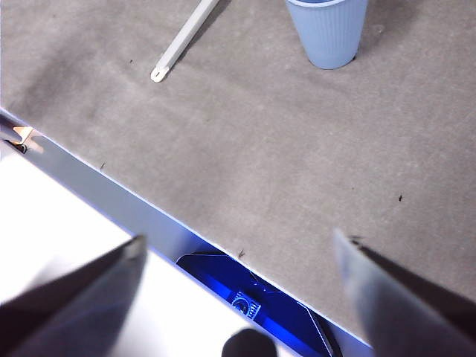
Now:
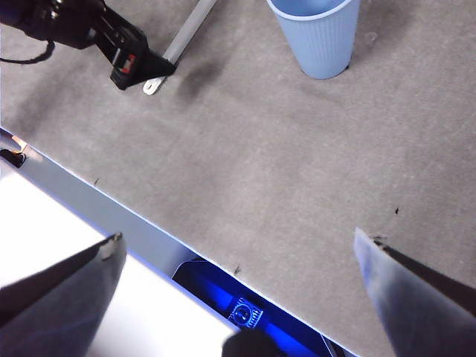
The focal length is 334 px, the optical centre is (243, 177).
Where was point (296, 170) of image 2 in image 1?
[301, 158]
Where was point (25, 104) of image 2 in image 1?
[32, 90]
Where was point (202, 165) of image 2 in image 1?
[208, 152]
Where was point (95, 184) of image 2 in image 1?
[101, 168]
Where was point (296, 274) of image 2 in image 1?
[299, 259]
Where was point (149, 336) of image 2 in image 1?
[153, 318]
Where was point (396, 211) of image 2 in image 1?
[400, 198]
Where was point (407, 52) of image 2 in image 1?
[414, 44]
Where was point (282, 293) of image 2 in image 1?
[285, 277]
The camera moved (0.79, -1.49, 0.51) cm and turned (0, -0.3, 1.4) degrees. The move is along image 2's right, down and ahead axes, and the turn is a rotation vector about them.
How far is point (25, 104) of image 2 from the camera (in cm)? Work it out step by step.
Match in image 1: (32, 90)
Lens distortion: small
Corrected for the turn = (32, 90) rotated by (0, 0.3, -1.4) degrees = (32, 95)
Disparity in y = 95 - 104 = -9 px, too small to triangulate
Depth ≈ 51.3 cm
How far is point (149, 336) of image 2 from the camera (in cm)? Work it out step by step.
Match in image 1: (153, 318)
Lens distortion: small
Corrected for the turn = (153, 318) rotated by (0, 0.3, -1.4) degrees = (158, 320)
Disparity in y = 320 - 336 = -16 px
Pixels from centre = 320 - 177 = 143 px
Depth = (focal length × move down - pixels from centre × move ahead) / disparity = (334 × (-1.49) - 143 × 0.51) / (-16) = (-497.66 - 72.93) / (-16) = -570.59 / (-16) = 35.7 cm
